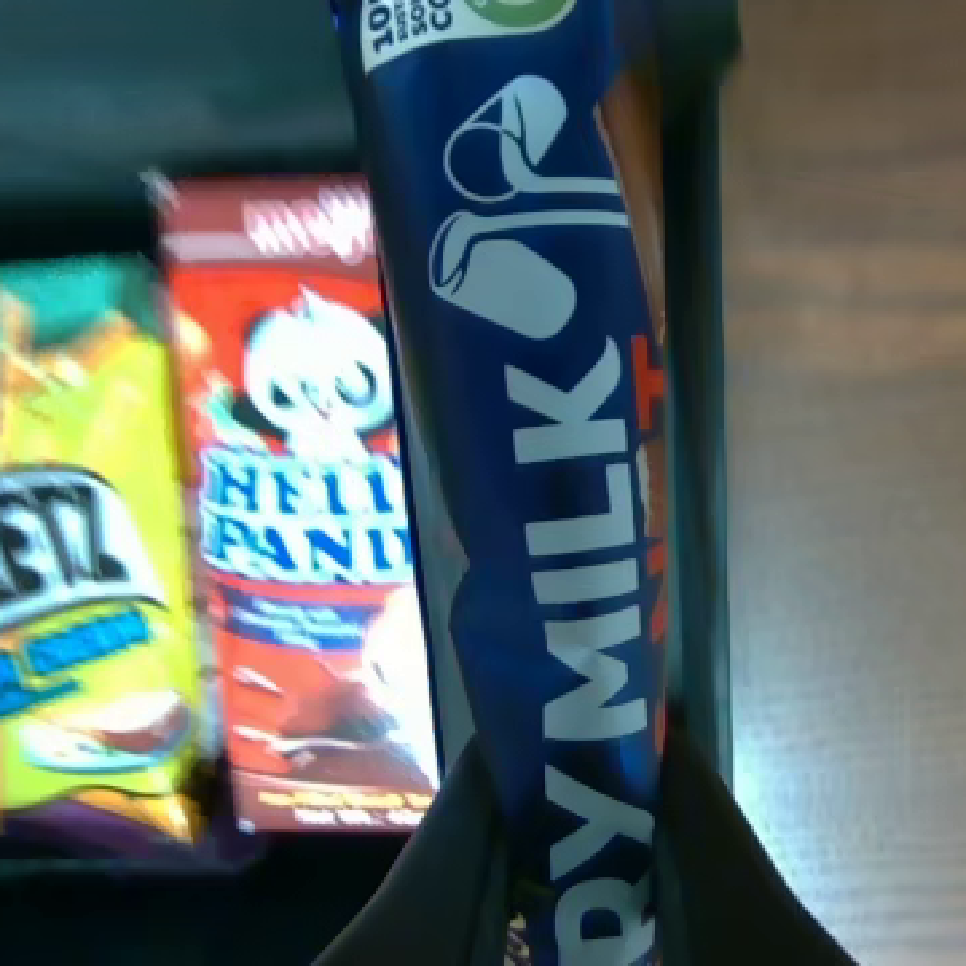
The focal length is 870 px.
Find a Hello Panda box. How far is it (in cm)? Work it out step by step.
Location: (304, 564)
Opposite edges: (261, 181), (336, 831)
Span in the image = √((336 − 261)² + (831 − 181)²) = 654 px
True span ≈ 13.7 cm
Distance from the camera = focal length × true span / span in the image = 870 × 13.7 / 654 = 18.2 cm
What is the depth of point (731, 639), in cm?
22.8
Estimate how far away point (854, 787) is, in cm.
23.8
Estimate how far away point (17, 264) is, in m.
0.184
